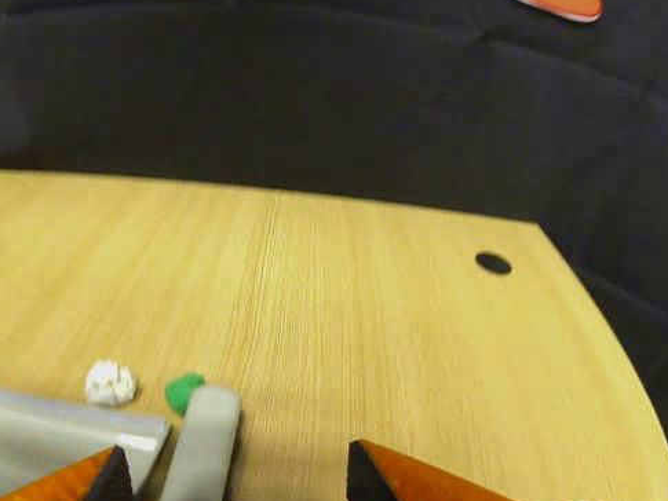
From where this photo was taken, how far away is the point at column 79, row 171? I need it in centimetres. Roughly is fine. Around 59 centimetres.
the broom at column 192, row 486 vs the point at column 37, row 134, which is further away The point at column 37, row 134.
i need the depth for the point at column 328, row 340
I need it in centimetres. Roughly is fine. Around 39 centimetres.
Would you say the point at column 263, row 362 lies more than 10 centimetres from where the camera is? Yes.
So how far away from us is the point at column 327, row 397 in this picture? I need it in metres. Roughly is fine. Around 0.34 metres.
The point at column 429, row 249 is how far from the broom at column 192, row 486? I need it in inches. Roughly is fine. Around 17 inches.
